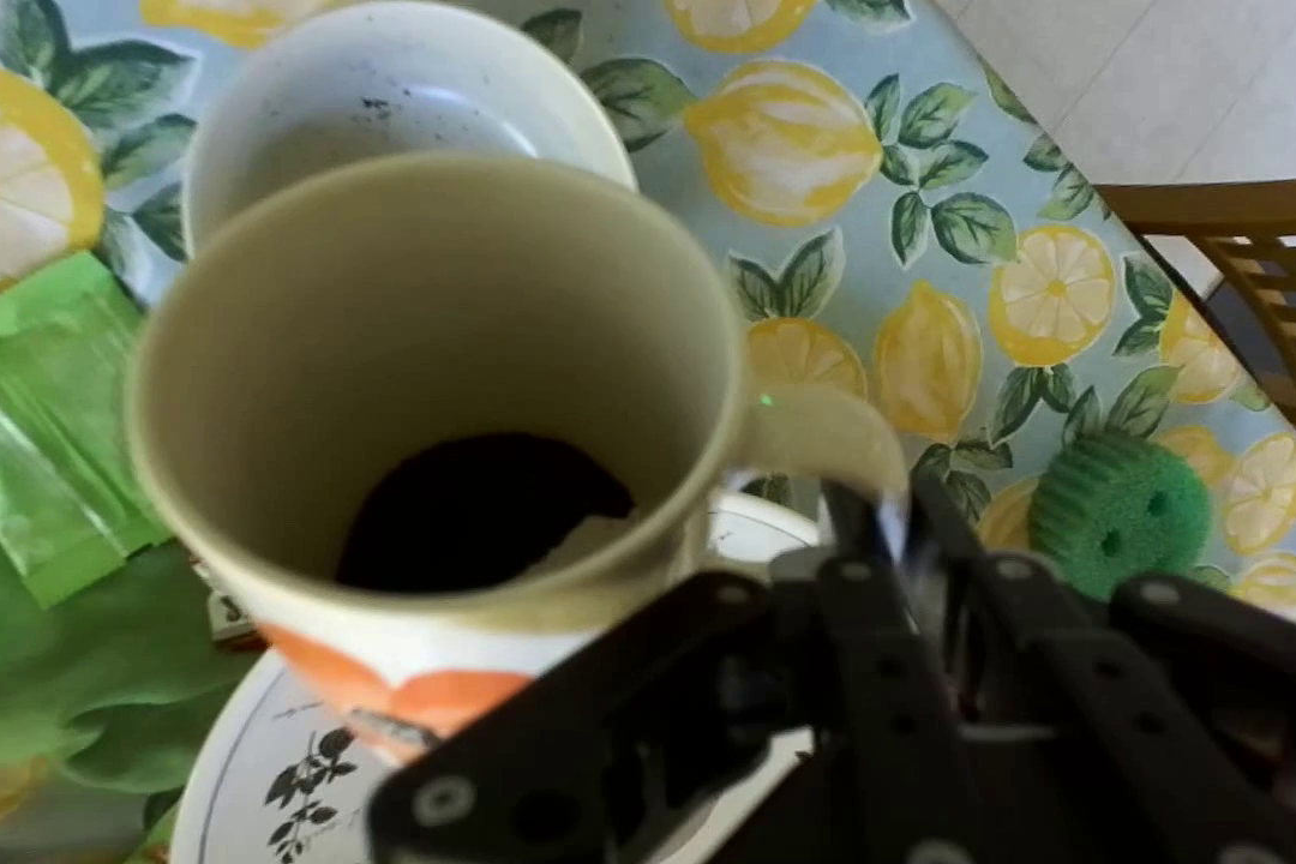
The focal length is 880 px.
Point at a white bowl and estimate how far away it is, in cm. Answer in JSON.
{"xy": [295, 95], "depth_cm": 27.6}
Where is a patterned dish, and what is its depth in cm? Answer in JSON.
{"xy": [246, 768], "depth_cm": 32.7}
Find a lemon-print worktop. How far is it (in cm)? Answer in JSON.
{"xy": [786, 144], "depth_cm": 39.0}
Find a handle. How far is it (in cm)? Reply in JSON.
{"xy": [817, 432], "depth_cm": 16.4}
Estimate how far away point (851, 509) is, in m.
0.15
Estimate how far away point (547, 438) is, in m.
0.22
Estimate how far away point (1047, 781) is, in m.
0.09
